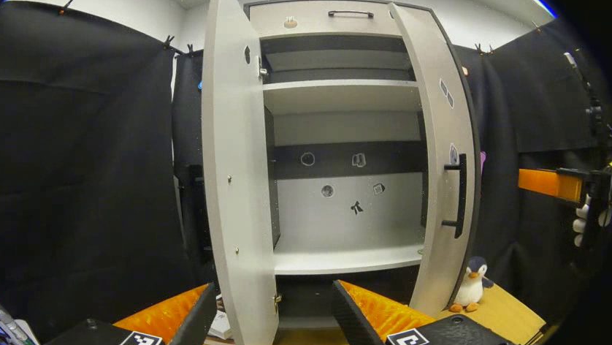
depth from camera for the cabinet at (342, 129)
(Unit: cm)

About 70.8 centimetres from the camera.

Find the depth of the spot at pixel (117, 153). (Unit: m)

About 0.665 metres.

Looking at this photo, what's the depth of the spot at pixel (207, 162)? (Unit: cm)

It's 21.2 centimetres away.

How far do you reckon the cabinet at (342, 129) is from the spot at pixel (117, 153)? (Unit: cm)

Around 82.2 centimetres, point to point.

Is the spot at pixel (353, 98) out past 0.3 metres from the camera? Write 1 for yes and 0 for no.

1

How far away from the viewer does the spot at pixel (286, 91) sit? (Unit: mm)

The depth is 482 millimetres.

